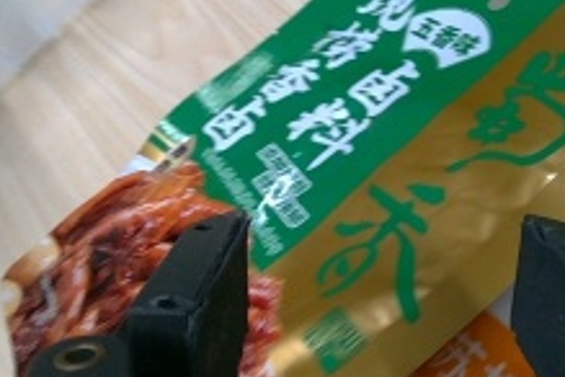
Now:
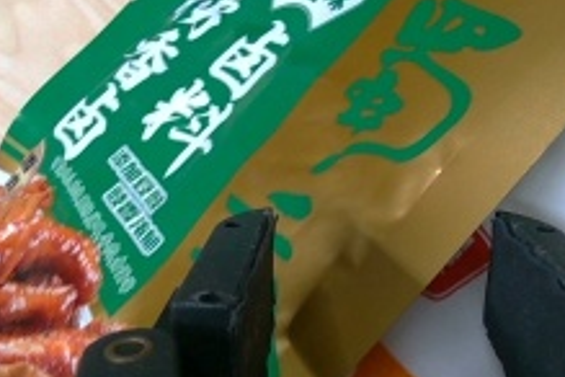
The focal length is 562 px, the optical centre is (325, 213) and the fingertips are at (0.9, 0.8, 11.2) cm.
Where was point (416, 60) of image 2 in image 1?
[535, 95]
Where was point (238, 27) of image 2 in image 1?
[372, 62]
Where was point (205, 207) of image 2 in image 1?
[347, 194]
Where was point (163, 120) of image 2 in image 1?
[307, 126]
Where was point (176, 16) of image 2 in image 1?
[315, 49]
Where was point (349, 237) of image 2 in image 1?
[478, 218]
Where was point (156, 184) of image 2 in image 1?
[300, 174]
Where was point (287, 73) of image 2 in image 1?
[419, 99]
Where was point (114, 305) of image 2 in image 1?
[264, 264]
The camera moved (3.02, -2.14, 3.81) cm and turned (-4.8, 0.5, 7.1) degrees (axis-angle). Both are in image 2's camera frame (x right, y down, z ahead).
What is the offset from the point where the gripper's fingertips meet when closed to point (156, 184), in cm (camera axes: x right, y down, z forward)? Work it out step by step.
In image 1: (300, 174)
Lens distortion: small
Corrected for the turn = (300, 174) rotated by (4.8, -0.5, -7.1) degrees = (287, 130)
Shift in x = 287 − 156 = 131 px
Pixels from centre = 287 − 325 = -38 px
Depth = (focal length × move right − pixels from centre × move ahead) / shift = (562 × 3.02 − (-38) × 3.81) / 131 = (1697.24 − (-144.78)) / 131 = 1842.02 / 131 = 14.1 cm
Right of the camera = (x − centre x) × depth / focal length = (156 − 325) × 14.1 / 562 = -4.2 cm
Down from the camera = (y − centre y) × depth / focal length = (184 − 213) × 14.1 / 562 = -0.7 cm
Offset = (right, down, depth) − fingertips = (-4.2, -0.7, 14.1) − (0.9, 0.8, 11.2) = (-5.1, -1.5, 2.9) cm
Between the fingers? no
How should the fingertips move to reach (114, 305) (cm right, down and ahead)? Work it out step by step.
In image 1: (264, 264)
Lens distortion: small
Corrected for the turn = (264, 264) rotated by (4.8, -0.5, -7.1) degrees = (263, 224)
Shift in x = 263 − 114 = 149 px
Pixels from centre = 263 − 325 = -62 px
Depth = (focal length × move right − pixels from centre × move ahead) / shift = (562 × 3.02 − (-62) × 3.81) / 149 = (1697.24 − (-236.22)) / 149 = 1933.46 / 149 = 13.0 cm
Right of the camera = (x − centre x) × depth / focal length = (114 − 325) × 13.0 / 562 = -4.9 cm
Down from the camera = (y − centre y) × depth / focal length = (305 − 213) × 13.0 / 562 = 2.1 cm
Offset = (right, down, depth) − fingertips = (-4.9, 2.1, 13.0) − (0.9, 0.8, 11.2) = (-5.8, 1.3, 1.8) cm
Between the fingers? no
